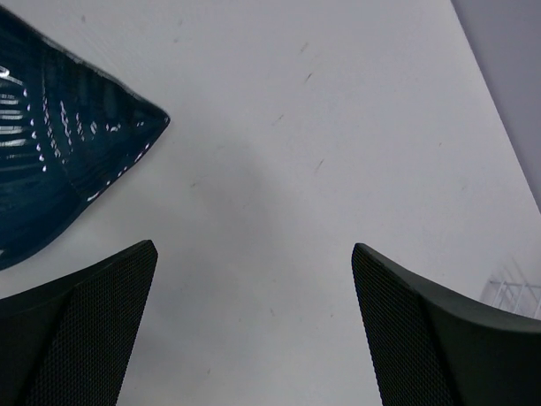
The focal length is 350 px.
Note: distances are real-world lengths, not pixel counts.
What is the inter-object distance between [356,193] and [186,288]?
20.8 centimetres

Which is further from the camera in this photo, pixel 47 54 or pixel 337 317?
pixel 337 317

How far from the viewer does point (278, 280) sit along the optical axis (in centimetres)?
33.3

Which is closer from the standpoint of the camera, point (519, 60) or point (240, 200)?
point (240, 200)

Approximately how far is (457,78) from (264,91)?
1.014 ft

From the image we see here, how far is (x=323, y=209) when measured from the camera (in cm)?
35.9

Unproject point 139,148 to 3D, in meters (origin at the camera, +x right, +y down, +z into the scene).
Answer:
(-0.093, -0.039, 0.245)

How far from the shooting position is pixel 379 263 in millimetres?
116

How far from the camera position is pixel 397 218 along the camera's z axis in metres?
0.418

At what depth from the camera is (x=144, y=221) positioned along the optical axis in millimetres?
268

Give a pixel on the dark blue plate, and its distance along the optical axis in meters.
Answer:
[37, 151], 0.215 meters

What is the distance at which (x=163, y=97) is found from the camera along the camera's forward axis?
273 millimetres

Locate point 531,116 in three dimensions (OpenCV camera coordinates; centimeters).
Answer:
(38.9, -12.9, 51.7)

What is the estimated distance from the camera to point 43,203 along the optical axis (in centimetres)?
21.8

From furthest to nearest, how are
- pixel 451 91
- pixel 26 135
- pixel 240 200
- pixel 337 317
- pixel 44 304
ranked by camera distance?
pixel 451 91
pixel 337 317
pixel 240 200
pixel 26 135
pixel 44 304

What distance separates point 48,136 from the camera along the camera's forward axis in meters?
0.217

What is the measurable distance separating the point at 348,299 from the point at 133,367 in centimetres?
22.7
